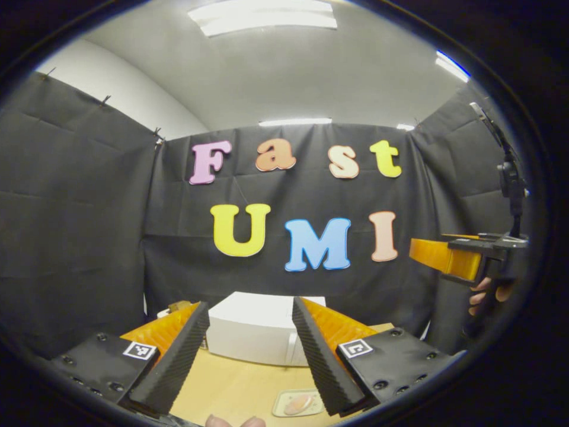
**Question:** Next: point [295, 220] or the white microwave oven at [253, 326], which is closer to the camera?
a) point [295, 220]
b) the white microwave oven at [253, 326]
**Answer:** b) the white microwave oven at [253, 326]

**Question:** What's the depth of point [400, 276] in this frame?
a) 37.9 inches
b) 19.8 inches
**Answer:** a) 37.9 inches

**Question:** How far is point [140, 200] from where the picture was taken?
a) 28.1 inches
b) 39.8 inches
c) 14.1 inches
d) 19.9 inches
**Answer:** b) 39.8 inches

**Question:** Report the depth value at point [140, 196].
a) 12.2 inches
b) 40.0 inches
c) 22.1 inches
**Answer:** b) 40.0 inches

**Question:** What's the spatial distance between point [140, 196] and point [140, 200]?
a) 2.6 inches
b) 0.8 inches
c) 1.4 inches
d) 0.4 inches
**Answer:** c) 1.4 inches

